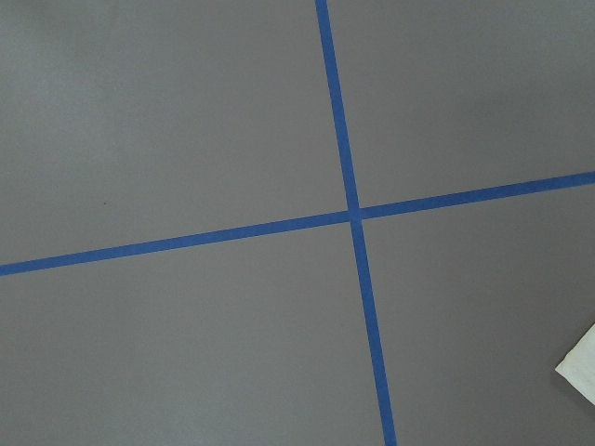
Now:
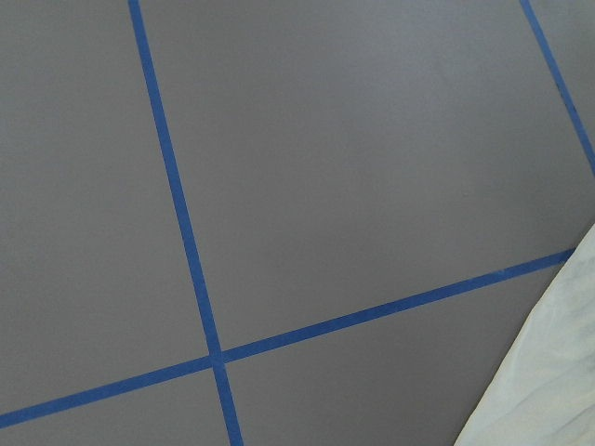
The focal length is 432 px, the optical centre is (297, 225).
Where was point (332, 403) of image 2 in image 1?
[464, 271]
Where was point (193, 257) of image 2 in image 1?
[340, 116]
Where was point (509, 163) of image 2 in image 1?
out of view
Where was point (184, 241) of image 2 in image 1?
[332, 99]
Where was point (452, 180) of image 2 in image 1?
out of view
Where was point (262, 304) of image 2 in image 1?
[404, 167]
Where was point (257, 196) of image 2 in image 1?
[410, 57]
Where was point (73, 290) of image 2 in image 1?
[229, 138]
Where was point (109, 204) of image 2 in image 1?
[263, 59]
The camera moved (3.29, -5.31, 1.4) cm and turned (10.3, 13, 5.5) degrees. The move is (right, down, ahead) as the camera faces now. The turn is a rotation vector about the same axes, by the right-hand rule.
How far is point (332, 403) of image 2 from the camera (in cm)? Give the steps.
Same point in image 1: (464, 271)
Lens distortion: small
Without the rotation = (464, 271) rotated by (-10.3, -13, -5.5) degrees = (369, 335)
Disparity in y = 335 - 403 = -68 px
Pixels from centre = 335 - 225 = 110 px
Depth = (focal length * move down - pixels from centre * move ahead) / disparity = (432 * (-5.31) - 110 * 1.4) / (-68) = (-2293.92 - 154) / (-68) = -2447.92 / (-68) = 36.0 cm
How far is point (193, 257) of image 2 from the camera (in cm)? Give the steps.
Same point in image 1: (340, 116)
Lens distortion: small
Without the rotation = (340, 116) rotated by (-10.3, -13, -5.5) degrees = (235, 197)
Disparity in y = 197 - 257 = -60 px
Pixels from centre = 197 - 225 = -28 px
Depth = (focal length * move down - pixels from centre * move ahead) / disparity = (432 * (-5.31) - (-28) * 1.4) / (-60) = (-2293.92 - (-39.2)) / (-60) = -2254.72 / (-60) = 37.6 cm
